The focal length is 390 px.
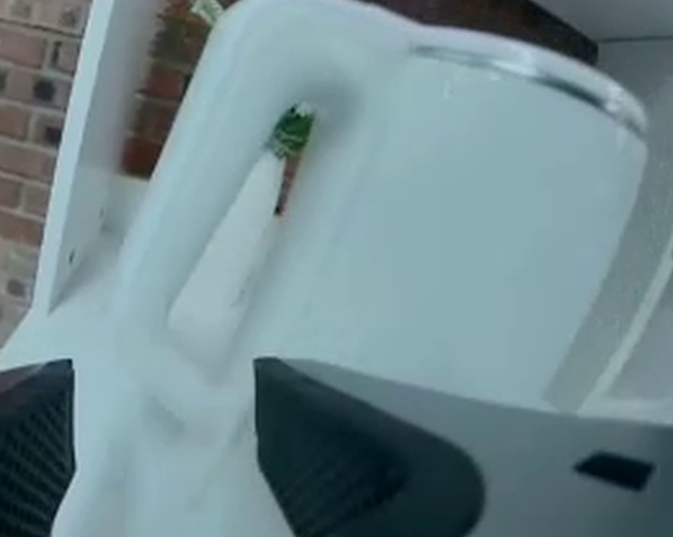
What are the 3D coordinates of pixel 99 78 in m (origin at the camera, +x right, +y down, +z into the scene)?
(-0.163, -0.134, 0.219)

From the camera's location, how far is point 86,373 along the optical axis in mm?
261

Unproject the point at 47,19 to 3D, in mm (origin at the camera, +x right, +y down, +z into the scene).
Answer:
(-394, -356, 373)

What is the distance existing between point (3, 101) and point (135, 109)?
0.727 ft

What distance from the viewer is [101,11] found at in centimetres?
18.8

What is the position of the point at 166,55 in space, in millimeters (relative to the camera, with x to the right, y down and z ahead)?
(-227, -304, 464)

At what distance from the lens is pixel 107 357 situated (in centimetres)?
28.3

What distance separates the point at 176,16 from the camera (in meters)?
0.444

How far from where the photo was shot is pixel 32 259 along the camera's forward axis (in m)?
0.529

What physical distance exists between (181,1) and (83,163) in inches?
13.85

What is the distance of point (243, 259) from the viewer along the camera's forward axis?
412 mm

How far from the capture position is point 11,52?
1.220 feet

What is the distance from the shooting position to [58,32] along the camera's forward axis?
0.388 meters

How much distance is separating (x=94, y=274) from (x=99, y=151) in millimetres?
145

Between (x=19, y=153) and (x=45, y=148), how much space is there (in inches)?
1.88

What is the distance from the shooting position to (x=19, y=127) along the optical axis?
0.427 metres

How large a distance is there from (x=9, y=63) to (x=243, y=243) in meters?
0.464
